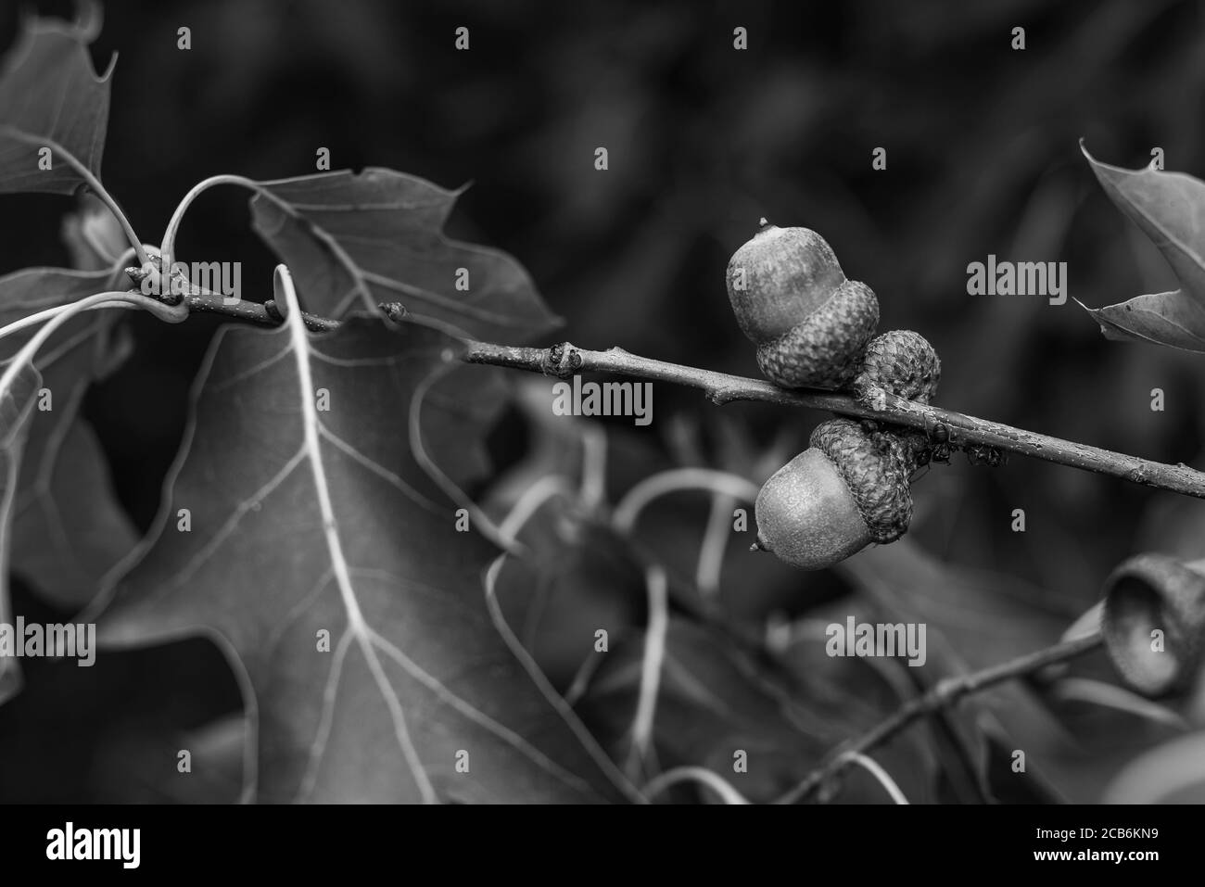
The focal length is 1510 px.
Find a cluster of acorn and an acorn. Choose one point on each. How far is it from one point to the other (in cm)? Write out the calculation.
Cluster of acorn: pixel (834, 360), depth: about 17.5 cm
Acorn: pixel (800, 309), depth: about 17.7 cm
Offset across the image: about 0.7 cm
Depth offset = 17.7 - 17.5 = 0.2 cm
Straight-line distance = sqrt(offset across the image^2 + depth offset^2) = sqrt(0.7^2 + 0.2^2) = 0.7 cm
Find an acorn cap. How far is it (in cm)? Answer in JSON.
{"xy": [823, 341], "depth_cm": 17.5}
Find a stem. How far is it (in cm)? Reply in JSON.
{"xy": [936, 704], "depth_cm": 20.0}
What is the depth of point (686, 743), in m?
0.241
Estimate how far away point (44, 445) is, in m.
0.233
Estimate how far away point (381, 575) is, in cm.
19.1
